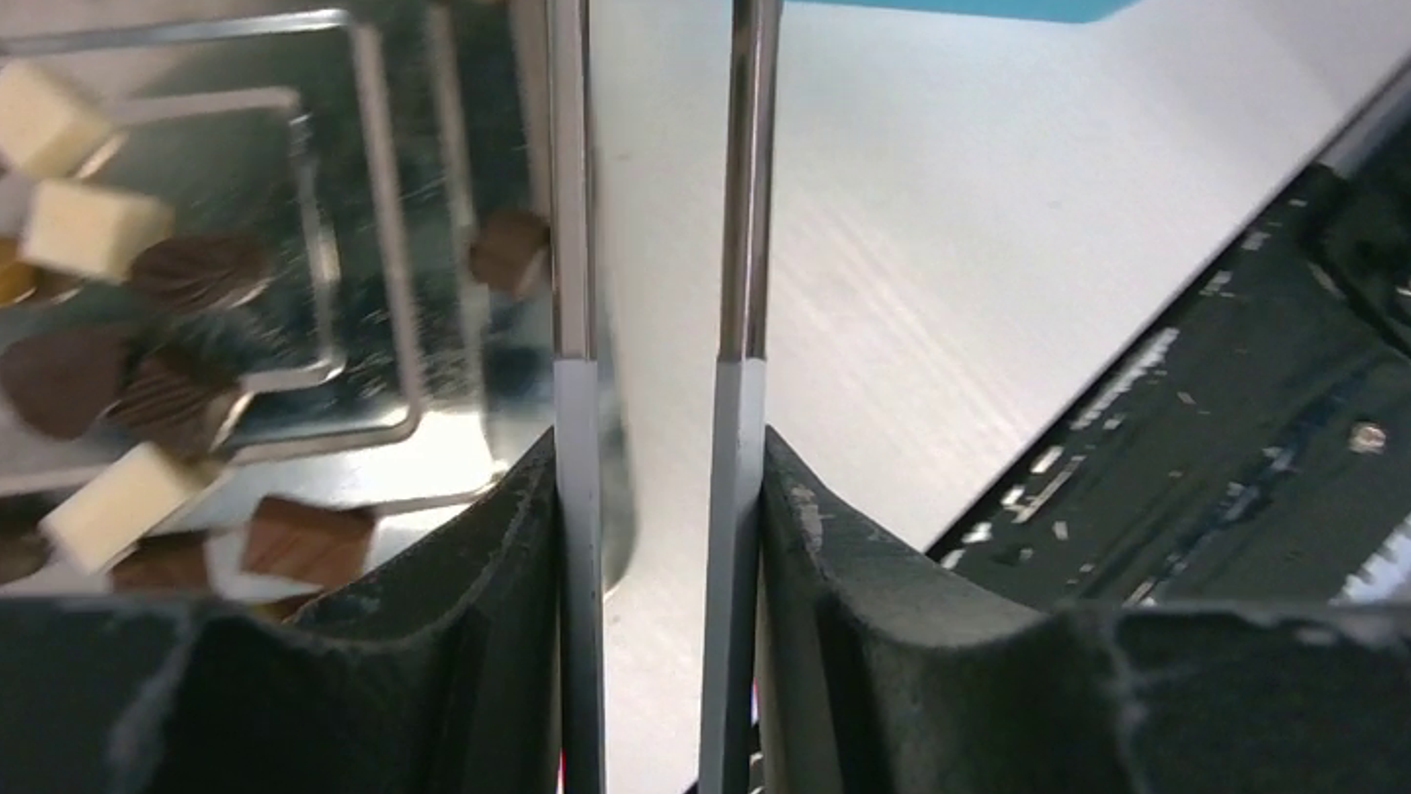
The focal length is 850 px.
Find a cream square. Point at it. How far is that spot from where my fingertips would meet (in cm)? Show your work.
Where the fingertips would meet: pixel (661, 442), depth ≈ 14.9 cm
Cream square: pixel (92, 225), depth ≈ 23.4 cm
Ahead = object depth − fingertip depth = 23.4 − 14.9 = 8.5 cm
Right of the fingertips ≈ -16.1 cm
Down from the fingertips ≈ -5.0 cm
Total distance = √(ahead² + right² + down²) = √(8.5² + (-16.1)² + (-5.0)²) = 18.9 cm
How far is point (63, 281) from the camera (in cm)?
24.9
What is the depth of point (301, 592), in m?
0.26
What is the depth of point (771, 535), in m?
0.10
